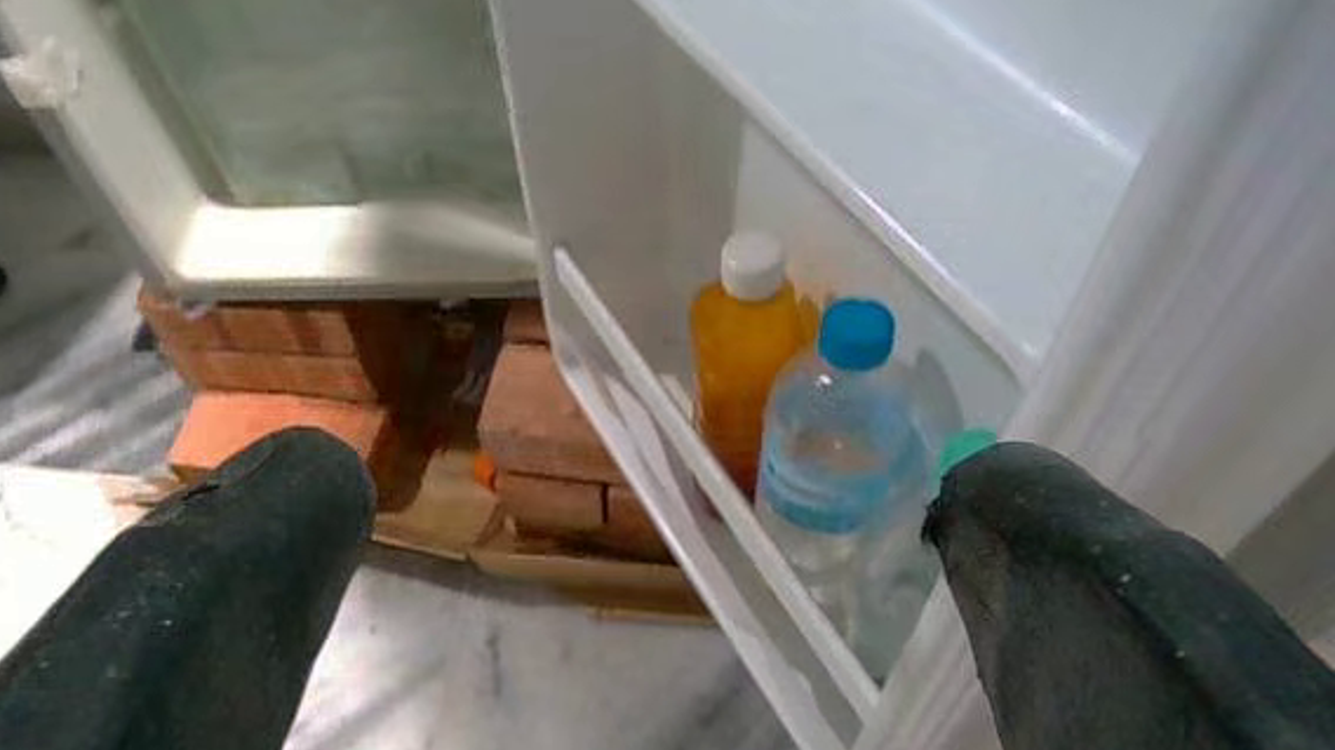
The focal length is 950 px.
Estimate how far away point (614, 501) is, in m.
0.794
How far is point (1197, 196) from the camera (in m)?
0.144
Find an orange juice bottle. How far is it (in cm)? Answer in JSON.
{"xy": [748, 320], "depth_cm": 43.8}
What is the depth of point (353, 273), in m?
0.787
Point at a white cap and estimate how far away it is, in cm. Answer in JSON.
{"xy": [753, 264], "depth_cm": 42.1}
